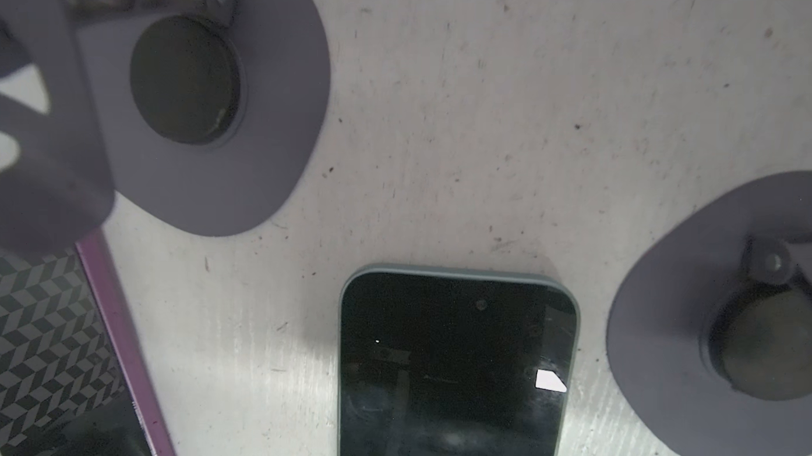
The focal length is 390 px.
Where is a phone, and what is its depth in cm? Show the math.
Pixel: (457, 345)
Edge pixels: (339, 434), (557, 438)
Apparent size = √((557 - 339)² + (438 - 434)²) = 218 px
True size ≈ 7.3 cm
Distance from the camera = focal length × true size / apparent size = 390 × 7.3 / 218 = 13.1 cm
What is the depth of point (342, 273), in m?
0.132
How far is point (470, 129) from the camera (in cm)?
11.6
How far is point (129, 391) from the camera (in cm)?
14.5
